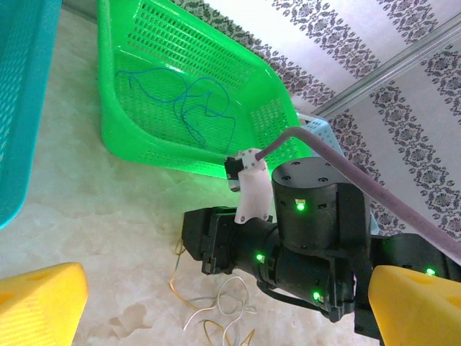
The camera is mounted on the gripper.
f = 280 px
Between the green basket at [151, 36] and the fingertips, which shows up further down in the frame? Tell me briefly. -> In the frame, the fingertips appear further down.
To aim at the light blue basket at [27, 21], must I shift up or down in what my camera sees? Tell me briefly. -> Up.
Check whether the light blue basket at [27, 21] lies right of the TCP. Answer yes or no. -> no
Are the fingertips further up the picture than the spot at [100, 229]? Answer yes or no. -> No.
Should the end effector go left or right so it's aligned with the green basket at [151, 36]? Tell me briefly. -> Easy: left.
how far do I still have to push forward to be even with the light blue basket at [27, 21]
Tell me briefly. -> About 23.7 cm along the axis.
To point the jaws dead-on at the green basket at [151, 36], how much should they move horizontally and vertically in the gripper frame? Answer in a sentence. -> The gripper should go 12.0 cm to the left and 7.4 cm up.
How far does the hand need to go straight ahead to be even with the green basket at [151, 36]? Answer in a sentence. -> That'd be 42.2 cm.
